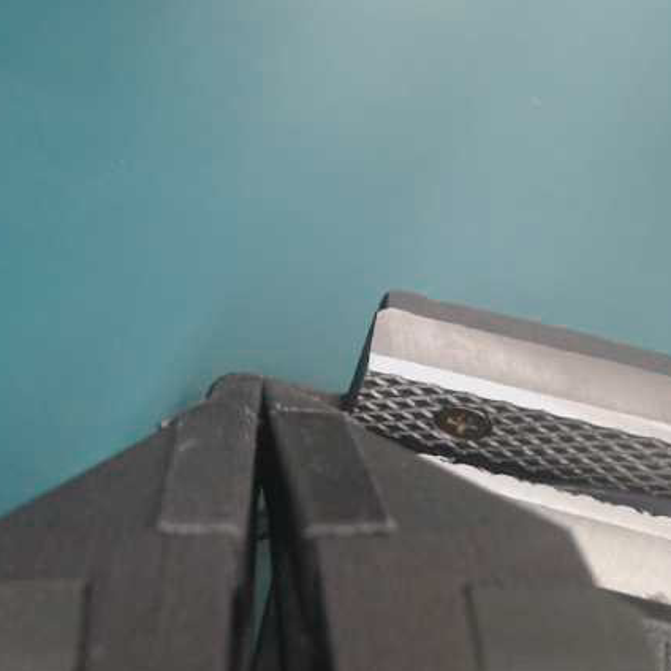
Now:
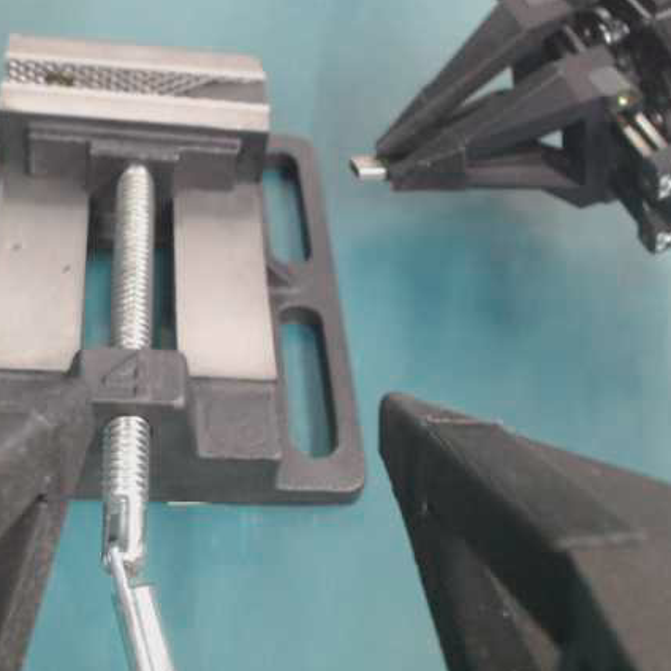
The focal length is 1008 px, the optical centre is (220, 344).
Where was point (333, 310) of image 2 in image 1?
out of view
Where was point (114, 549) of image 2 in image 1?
out of view
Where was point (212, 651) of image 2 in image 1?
out of view
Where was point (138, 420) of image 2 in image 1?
out of view
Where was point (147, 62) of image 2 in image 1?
[660, 420]
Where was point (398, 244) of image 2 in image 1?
out of view
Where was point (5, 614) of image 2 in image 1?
on the gripper
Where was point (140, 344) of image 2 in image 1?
out of view
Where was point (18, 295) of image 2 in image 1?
out of view
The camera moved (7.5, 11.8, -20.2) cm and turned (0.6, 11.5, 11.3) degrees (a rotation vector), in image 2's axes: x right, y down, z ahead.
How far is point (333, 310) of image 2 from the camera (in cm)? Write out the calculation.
In image 1: out of view, so can't triangulate
Estimated depth ≈ 39.6 cm
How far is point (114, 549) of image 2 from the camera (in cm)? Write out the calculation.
In image 1: out of view, so can't triangulate
Estimated depth ≈ 27.2 cm
